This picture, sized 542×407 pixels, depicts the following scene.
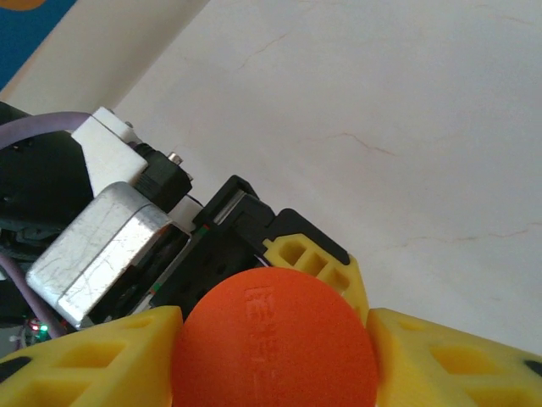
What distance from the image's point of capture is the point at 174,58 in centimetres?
60.8

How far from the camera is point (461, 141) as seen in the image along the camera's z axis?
0.368 m

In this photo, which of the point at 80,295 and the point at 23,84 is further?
the point at 23,84

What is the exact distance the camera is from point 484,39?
1.283 ft

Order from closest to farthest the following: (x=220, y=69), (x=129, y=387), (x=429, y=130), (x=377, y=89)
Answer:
(x=129, y=387)
(x=429, y=130)
(x=377, y=89)
(x=220, y=69)

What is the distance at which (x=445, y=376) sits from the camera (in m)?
0.059

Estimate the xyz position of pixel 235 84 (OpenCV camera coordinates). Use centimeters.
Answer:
(-5.3, -18.9, 52.9)

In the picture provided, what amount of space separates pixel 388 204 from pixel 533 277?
149mm

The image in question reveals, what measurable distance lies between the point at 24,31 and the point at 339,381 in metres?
0.697

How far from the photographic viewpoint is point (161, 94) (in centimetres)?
59.3

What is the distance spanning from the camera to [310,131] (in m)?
0.448

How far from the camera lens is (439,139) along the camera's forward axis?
1.240 feet

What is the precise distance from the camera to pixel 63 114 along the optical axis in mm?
125

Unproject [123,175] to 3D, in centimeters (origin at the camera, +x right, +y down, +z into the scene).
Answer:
(-5.1, -1.0, 11.6)

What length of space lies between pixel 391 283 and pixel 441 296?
1.91 inches

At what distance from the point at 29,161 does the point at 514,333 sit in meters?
0.392

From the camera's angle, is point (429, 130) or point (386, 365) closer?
point (386, 365)

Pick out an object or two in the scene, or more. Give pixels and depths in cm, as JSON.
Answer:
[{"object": "cap", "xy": [271, 348], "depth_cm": 7.6}]
